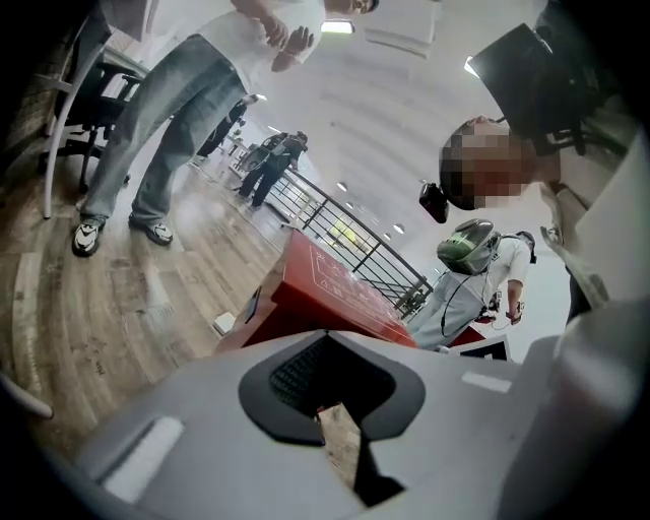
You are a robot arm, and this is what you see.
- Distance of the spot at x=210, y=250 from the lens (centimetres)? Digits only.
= 86.3
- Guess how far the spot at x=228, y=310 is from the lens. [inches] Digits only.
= 25.2
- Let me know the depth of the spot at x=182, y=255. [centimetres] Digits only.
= 64.7
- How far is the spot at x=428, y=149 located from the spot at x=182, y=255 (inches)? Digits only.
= 180.5
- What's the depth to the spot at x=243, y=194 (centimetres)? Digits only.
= 240.3
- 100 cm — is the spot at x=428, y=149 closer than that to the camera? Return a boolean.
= False
